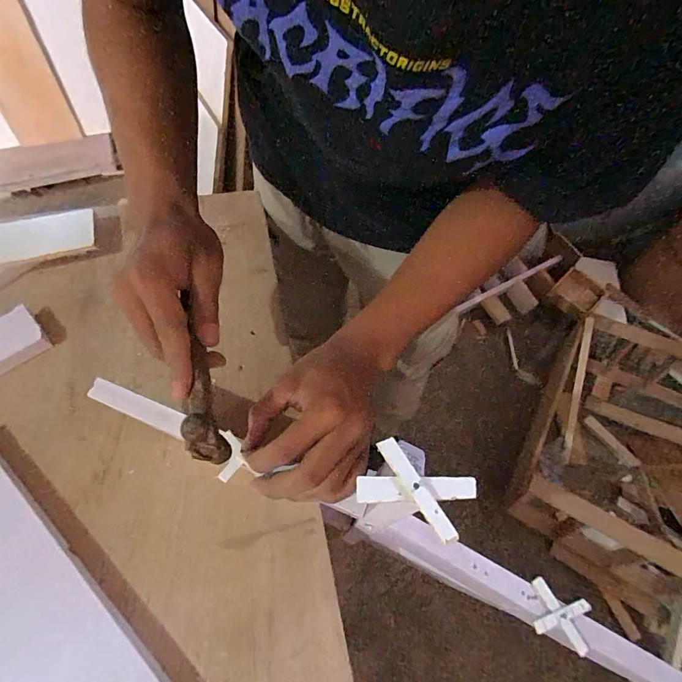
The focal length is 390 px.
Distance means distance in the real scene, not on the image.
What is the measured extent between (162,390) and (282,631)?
9.89 inches

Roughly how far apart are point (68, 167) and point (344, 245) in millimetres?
1623

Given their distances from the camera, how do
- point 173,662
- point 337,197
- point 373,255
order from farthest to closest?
point 373,255
point 337,197
point 173,662

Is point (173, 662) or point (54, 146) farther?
point (54, 146)

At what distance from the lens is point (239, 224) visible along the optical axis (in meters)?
0.545

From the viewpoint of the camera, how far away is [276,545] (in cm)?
35.0

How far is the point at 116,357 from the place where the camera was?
0.441m

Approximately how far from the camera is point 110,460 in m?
0.383

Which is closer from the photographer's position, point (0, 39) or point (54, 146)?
point (0, 39)

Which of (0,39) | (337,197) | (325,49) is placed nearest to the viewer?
(325,49)

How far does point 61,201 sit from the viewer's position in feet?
5.058

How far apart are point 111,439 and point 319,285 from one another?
0.336 meters

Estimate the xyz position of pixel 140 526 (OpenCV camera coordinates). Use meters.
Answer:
(-0.180, 0.167, 0.355)

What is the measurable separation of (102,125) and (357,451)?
1.823 m

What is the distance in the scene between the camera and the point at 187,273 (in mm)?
296

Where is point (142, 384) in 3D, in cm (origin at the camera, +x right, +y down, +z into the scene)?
(-21.2, 4.6, 42.1)

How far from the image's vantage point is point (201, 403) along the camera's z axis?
273mm

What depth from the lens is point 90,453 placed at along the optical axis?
38.6 centimetres

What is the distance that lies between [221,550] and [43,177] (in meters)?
1.853

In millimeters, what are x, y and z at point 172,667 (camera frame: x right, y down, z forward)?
(-130, 251, 303)

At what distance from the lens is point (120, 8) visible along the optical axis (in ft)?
1.117

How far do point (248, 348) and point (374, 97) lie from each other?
0.919ft

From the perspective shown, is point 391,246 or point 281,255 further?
point 281,255
